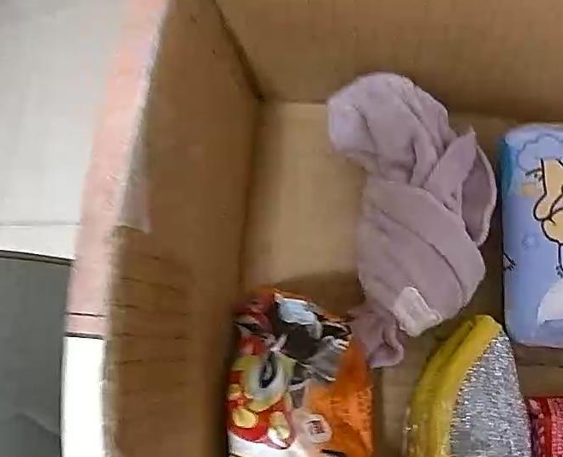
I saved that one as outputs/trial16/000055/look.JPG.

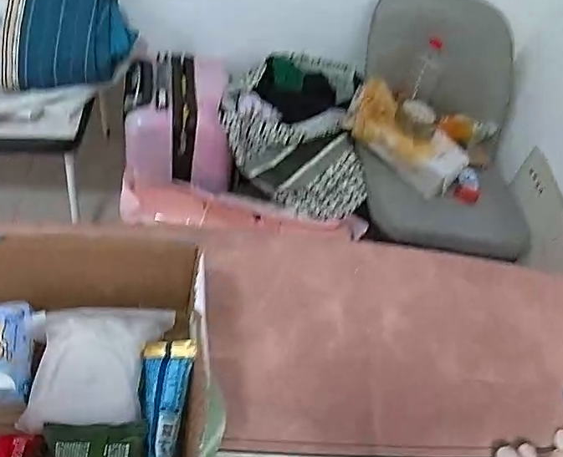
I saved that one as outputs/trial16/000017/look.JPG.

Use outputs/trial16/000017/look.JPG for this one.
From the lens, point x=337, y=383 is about 47 cm away.
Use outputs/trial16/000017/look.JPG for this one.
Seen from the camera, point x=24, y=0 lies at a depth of 94 cm.
